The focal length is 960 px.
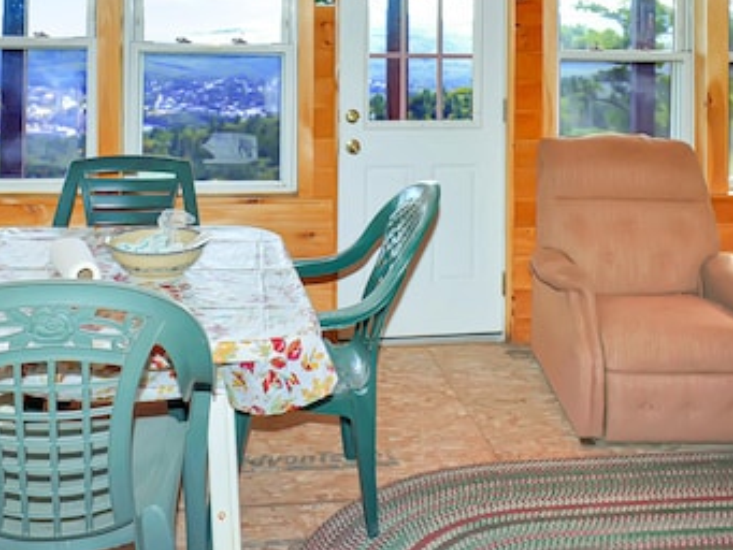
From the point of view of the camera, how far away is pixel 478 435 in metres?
3.36

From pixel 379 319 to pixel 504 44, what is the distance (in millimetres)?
2318

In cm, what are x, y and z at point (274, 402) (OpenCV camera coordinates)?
(-19, 26, 198)

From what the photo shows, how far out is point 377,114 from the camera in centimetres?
432

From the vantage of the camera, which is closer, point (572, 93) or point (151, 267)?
point (151, 267)

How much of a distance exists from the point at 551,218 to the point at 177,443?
2.12 metres

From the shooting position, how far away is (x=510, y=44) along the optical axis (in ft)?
14.3

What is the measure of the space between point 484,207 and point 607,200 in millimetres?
821

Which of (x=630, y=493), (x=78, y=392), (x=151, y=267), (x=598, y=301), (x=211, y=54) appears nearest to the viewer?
(x=78, y=392)

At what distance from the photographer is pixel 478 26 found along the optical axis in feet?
14.3

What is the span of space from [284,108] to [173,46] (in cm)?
57

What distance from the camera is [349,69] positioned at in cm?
425

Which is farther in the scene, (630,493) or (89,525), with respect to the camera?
(630,493)

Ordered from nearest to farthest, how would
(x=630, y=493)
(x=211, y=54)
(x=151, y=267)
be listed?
(x=151, y=267) < (x=630, y=493) < (x=211, y=54)

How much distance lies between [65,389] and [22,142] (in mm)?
2706

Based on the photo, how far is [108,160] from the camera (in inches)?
132

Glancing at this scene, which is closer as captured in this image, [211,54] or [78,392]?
[78,392]

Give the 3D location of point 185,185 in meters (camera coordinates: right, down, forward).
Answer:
(-0.65, -0.32, 3.40)

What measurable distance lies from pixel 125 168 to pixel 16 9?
119 centimetres

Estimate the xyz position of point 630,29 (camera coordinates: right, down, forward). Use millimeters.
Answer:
(1257, -1174, 4565)

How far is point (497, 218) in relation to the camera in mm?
4464

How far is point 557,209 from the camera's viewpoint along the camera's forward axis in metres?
3.70

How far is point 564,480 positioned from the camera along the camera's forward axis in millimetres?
2986
